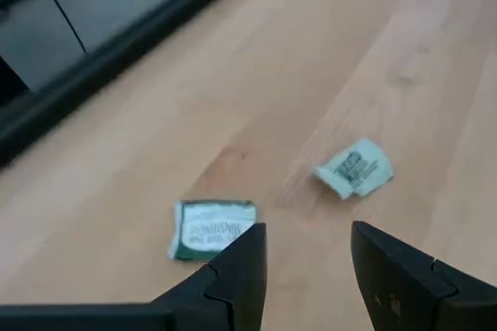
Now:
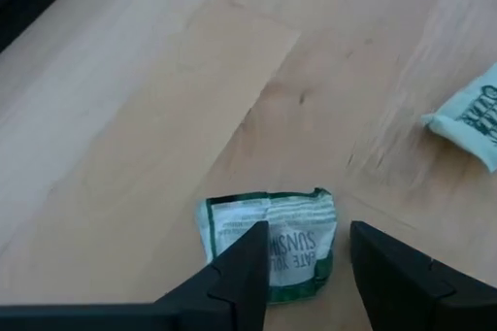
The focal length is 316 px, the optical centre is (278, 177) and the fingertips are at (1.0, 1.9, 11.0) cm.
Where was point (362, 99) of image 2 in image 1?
[279, 159]
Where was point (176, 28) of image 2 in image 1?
[173, 113]
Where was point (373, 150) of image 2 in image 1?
[281, 188]
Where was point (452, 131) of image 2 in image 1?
[326, 177]
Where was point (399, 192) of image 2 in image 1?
[297, 212]
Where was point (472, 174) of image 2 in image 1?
[341, 204]
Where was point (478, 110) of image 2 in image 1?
[346, 166]
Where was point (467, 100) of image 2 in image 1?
[340, 160]
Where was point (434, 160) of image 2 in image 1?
[319, 196]
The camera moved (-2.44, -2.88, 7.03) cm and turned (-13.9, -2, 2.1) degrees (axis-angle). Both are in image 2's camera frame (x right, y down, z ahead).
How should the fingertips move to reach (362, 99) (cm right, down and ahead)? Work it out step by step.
Same point in image 1: (279, 159)
Lens distortion: small
Corrected for the turn = (279, 159) rotated by (13.9, 2, -2.1) degrees = (288, 79)
Parallax in x = 288 - 362 = -74 px
Pixels from centre = 288 - 278 = 10 px
Depth = (focal length * move right - pixels from centre * move ahead) / parallax = (316 * (-2.44) - 10 * 7.03) / (-74) = (-771.04 - 70.3) / (-74) = -841.34 / (-74) = 11.4 cm
Right of the camera = (x - centre x) * depth / focal length = (362 - 278) * 11.4 / 316 = 3.0 cm
Down from the camera = (y - centre y) * depth / focal length = (99 - 177) * 11.4 / 316 = -2.8 cm
Offset = (right, down, depth) - fingertips = (3.0, -2.8, 11.4) - (1.0, 1.9, 11.0) = (2.0, -4.7, 0.4) cm
Between the fingers? no
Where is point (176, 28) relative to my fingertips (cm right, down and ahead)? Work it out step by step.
Same point in image 1: (173, 113)
Lens distortion: small
Corrected for the turn = (173, 113) rotated by (13.9, 2, -2.1) degrees = (173, 33)
Parallax in y = 33 - 28 = 5 px, too small to triangulate
Depth ≈ 12.3 cm
Right of the camera = (x - centre x) * depth / focal length = (176 - 278) * 12.3 / 316 = -4.0 cm
Down from the camera = (y - centre y) * depth / focal length = (28 - 177) * 12.3 / 316 = -5.8 cm
Offset = (right, down, depth) - fingertips = (-4.0, -5.8, 12.3) - (1.0, 1.9, 11.0) = (-5.0, -7.7, 1.3) cm
Between the fingers? no
